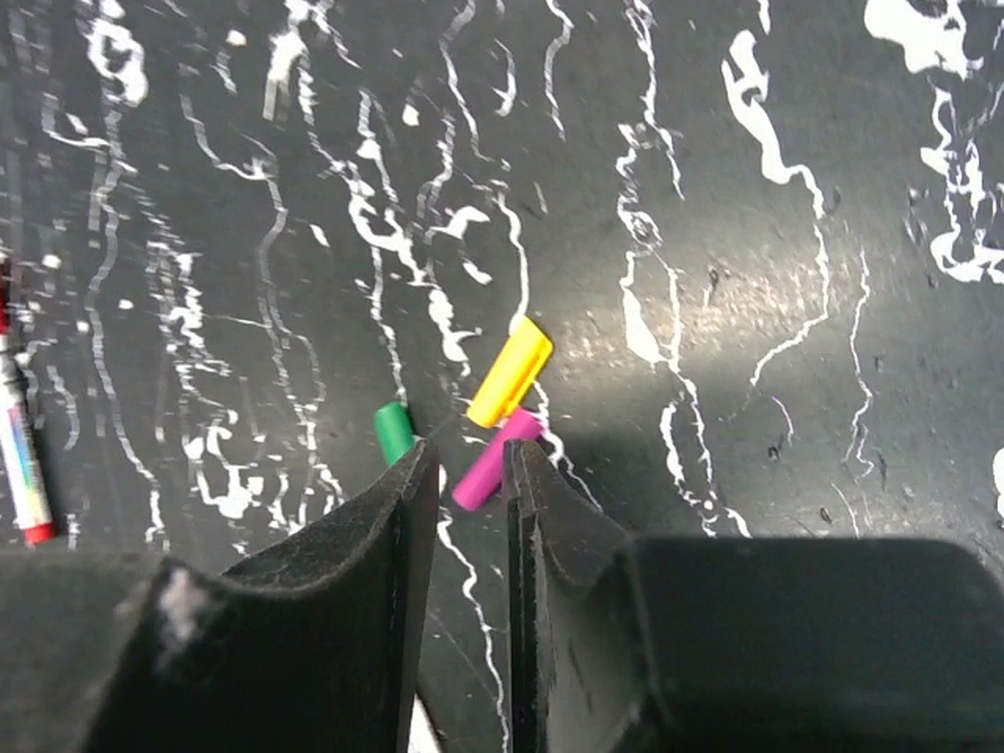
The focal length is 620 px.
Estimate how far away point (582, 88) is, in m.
0.221
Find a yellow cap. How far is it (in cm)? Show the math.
Position in the image: (527, 349)
Edge pixels: (480, 426), (539, 330)
Size in pixels = sqrt((539 - 480)^2 + (426 - 330)^2) = 113 px
Real size: about 4.1 cm
Distance = focal length * real size / size in pixels = 620 * 4.1 / 113 = 22.5 cm
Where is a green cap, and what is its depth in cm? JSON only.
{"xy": [392, 424], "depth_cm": 23.0}
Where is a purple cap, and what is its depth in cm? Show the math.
Position in the image: (482, 479)
Edge pixels: (460, 505), (532, 416)
Size in pixels = sqrt((532 - 460)^2 + (505 - 416)^2) = 114 px
Real size: about 4.2 cm
Distance = focal length * real size / size in pixels = 620 * 4.2 / 114 = 22.8 cm
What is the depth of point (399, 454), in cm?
22.9
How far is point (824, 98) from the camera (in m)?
0.200
